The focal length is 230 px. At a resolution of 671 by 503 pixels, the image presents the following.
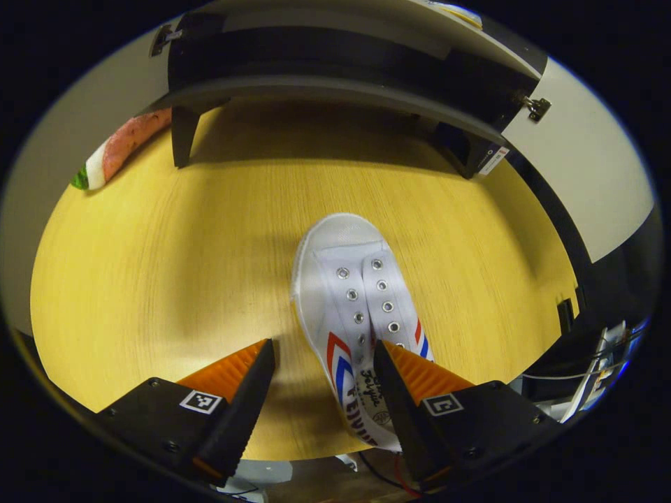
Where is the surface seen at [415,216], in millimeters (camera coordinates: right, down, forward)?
(85, -41, 223)

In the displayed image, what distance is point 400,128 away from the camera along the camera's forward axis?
1.103 feet

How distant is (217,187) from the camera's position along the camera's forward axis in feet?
0.630

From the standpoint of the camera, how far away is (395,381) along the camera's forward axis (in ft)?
0.301

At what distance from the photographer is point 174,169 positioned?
0.636 ft

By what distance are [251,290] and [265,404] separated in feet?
0.315

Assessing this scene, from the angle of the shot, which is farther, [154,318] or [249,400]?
[154,318]

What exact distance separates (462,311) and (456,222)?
0.119 meters

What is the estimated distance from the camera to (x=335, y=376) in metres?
0.116

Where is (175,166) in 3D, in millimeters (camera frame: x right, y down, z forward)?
(-184, -114, 194)

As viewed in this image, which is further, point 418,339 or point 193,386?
point 418,339

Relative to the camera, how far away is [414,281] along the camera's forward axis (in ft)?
0.603

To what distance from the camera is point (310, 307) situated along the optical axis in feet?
0.437

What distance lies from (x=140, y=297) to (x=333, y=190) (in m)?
0.211

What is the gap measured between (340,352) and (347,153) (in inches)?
9.79

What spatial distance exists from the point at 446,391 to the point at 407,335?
65mm

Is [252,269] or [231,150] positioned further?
[231,150]

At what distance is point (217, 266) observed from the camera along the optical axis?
0.155 meters

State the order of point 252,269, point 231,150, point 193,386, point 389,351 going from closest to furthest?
1. point 193,386
2. point 389,351
3. point 252,269
4. point 231,150

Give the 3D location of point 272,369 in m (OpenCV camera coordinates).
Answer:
(-0.041, 0.089, 0.125)

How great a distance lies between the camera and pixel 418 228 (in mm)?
215

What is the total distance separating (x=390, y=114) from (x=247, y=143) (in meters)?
0.307

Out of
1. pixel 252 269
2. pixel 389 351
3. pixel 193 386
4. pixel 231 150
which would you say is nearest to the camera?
pixel 193 386
